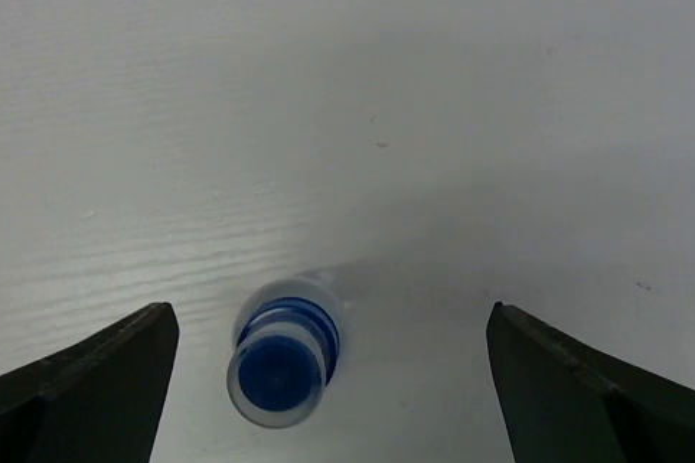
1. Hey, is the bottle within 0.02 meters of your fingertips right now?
No.
